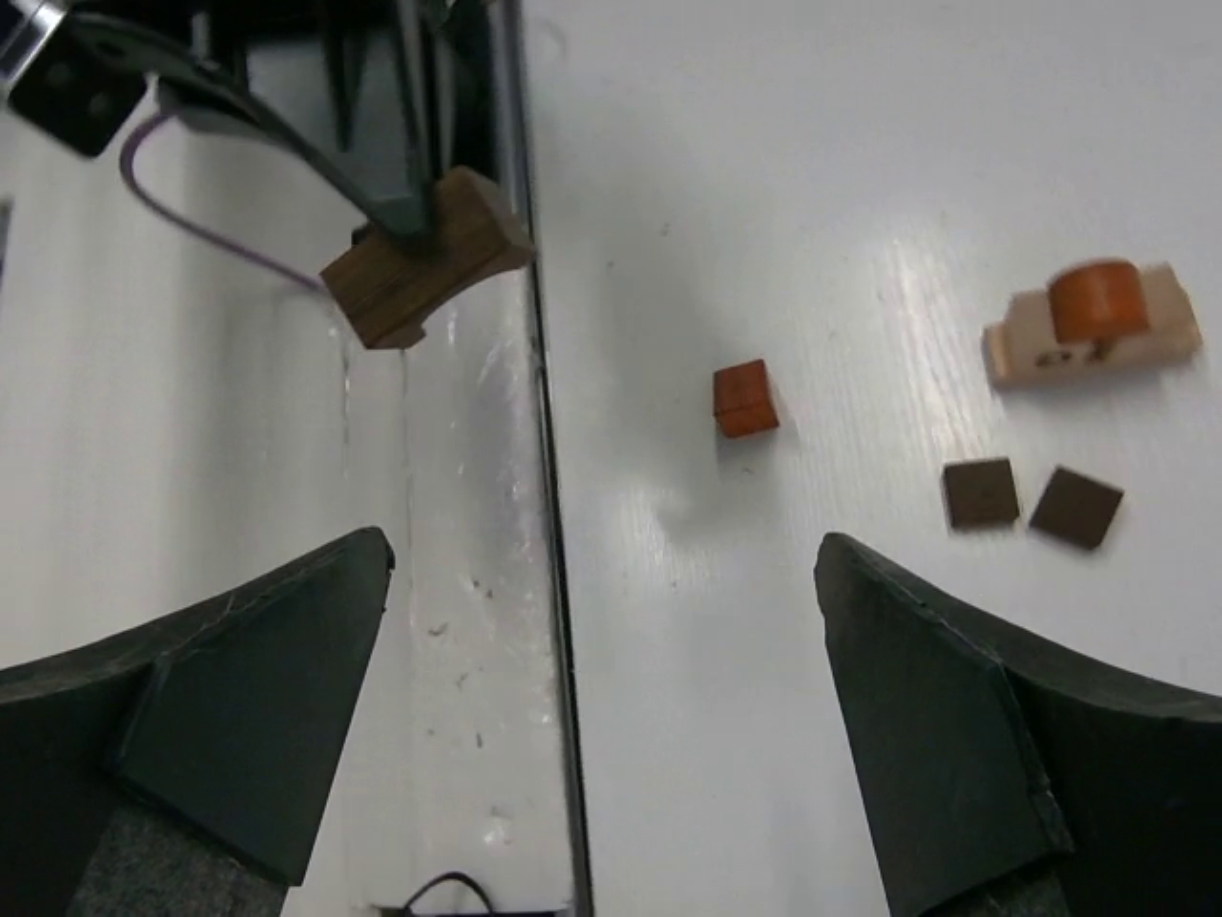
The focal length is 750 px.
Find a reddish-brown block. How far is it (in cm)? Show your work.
Position in the image: (745, 409)
Opposite edges: (734, 367), (750, 434)
Span in pixels = √((750 - 734)² + (434 - 367)²) = 69 px
Physical span ≈ 3.7 cm
Distance = focal length · physical span / span in pixels = 750 · 3.7 / 69 = 40.2 cm
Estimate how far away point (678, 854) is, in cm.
36.8
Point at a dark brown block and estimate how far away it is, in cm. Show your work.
Position in the image: (1075, 511)
Opposite edges: (1063, 539), (1089, 479)
Span in pixels = √((1089 - 1063)² + (539 - 479)²) = 65 px
Physical span ≈ 3.1 cm
Distance = focal length · physical span / span in pixels = 750 · 3.1 / 65 = 35.8 cm
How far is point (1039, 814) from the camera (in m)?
0.068
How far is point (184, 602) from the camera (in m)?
0.518
